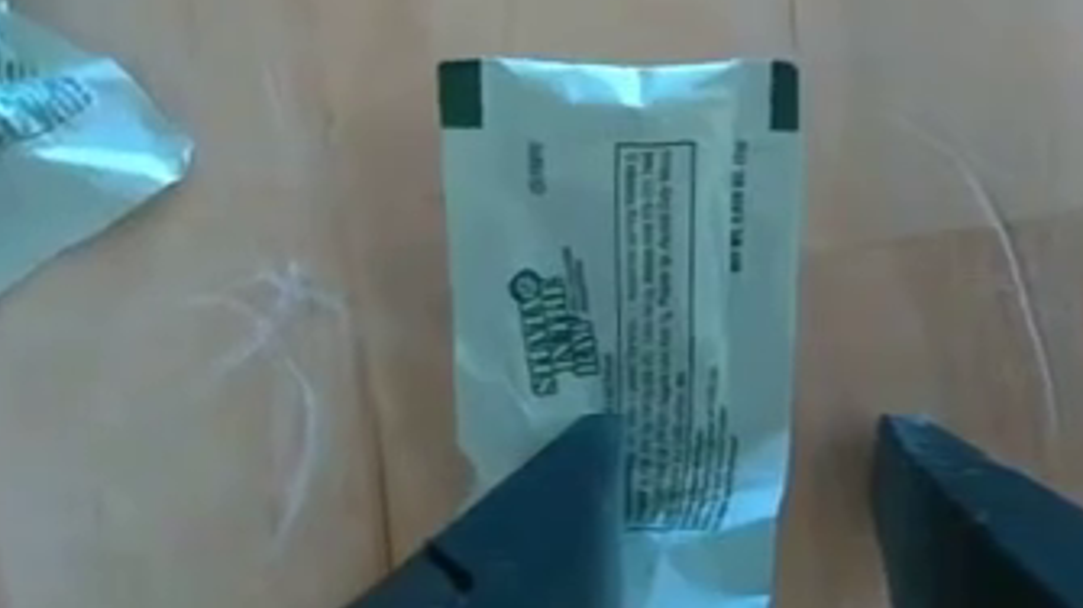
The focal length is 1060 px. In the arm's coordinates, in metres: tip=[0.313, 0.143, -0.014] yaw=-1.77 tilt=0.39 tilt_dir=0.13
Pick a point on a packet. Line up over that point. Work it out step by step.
Packet: pixel (619, 166)
Spot straight below the gripper: (775, 472)
Offset right in the picture: about -0.014 m
Offset up in the picture: about 0.030 m
Picture right, in the arm's axes = (cos(yaw), sin(yaw)) = (cos(-1.77), sin(-1.77)) = (-0.198, -0.980)
Picture up, in the arm's axes = (-sin(yaw), cos(yaw)) = (0.980, -0.198)
Move = offset right * picture right + offset up * picture up = -0.014 * (-0.198, -0.980) + 0.030 * (0.980, -0.198) = (0.032, 0.008) m
Target = tip + move = (0.313, 0.143) + (0.032, 0.008) = (0.345, 0.151) m
Distance to move = sqrt(0.032^2 + 0.008^2) = 0.033 m
Already lined up (within 0.02 m)? 0.033 >= 0.02, so no
